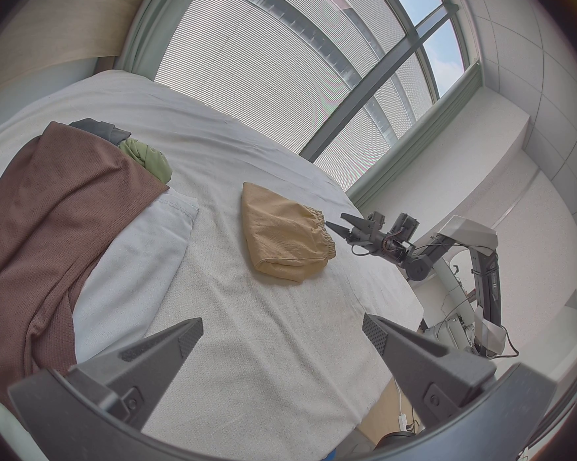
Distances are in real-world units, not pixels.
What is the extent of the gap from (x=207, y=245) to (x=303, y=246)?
202 mm

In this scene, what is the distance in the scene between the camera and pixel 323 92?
114.6 cm

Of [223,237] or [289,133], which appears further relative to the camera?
[289,133]

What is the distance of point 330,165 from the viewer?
1632mm

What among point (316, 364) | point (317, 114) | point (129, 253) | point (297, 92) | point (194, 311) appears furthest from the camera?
point (317, 114)

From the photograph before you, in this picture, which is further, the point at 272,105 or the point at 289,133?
the point at 289,133

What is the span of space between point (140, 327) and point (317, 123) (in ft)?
5.467

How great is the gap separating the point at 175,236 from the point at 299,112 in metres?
1.421

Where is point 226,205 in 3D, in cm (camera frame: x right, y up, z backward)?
(-13.7, 5.5, -36.3)

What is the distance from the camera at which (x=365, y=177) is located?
1810 mm

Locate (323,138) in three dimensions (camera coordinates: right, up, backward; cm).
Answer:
(31.7, 80.4, -139.1)

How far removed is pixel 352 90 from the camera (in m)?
1.199

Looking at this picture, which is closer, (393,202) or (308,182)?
(308,182)

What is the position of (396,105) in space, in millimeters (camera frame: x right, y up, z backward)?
(1061, 1219, -1288)

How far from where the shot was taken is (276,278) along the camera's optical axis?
32.6 cm

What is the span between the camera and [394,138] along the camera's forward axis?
62.37 inches

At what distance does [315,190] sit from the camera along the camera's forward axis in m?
0.900

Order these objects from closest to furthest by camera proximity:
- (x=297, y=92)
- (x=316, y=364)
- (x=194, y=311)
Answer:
1. (x=194, y=311)
2. (x=316, y=364)
3. (x=297, y=92)

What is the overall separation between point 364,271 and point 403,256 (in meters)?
0.249

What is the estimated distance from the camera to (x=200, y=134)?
495mm

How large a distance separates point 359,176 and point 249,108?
139.5 cm

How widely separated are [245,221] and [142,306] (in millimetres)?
239

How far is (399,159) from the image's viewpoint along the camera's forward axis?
170.0cm
